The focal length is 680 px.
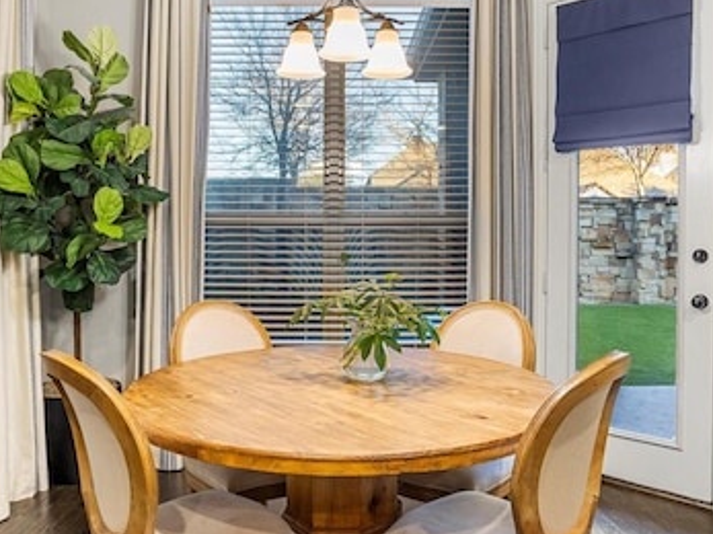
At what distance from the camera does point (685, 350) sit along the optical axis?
123 inches

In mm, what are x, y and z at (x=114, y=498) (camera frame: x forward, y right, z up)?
(1425, -510, -485)

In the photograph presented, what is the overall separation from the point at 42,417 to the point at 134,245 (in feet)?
3.00

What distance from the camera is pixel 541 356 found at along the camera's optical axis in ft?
11.8

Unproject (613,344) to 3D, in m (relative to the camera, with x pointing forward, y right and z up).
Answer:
(3.40, 1.27, -0.38)

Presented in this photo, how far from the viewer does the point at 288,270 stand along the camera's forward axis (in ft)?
12.2

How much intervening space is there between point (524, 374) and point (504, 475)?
1.05 ft

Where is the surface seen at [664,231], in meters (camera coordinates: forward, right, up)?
(3.22, 1.44, 0.17)

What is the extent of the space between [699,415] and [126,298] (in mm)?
2876

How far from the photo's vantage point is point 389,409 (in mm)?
1739

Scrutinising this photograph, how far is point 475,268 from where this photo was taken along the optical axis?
11.7ft

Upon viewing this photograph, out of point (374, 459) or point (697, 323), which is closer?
point (374, 459)

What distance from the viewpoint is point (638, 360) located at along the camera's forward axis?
332 cm

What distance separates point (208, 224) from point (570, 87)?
6.60 feet

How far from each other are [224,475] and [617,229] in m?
2.26

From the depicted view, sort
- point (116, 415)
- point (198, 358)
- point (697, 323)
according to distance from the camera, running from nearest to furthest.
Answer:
point (116, 415)
point (198, 358)
point (697, 323)

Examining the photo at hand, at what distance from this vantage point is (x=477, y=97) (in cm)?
353

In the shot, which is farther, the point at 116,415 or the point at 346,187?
the point at 346,187

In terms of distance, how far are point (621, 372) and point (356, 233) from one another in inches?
93.3

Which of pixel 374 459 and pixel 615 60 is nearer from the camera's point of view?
pixel 374 459

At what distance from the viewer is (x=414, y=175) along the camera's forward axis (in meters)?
3.71

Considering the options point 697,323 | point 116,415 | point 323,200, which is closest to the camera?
point 116,415

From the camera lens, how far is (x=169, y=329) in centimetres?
350
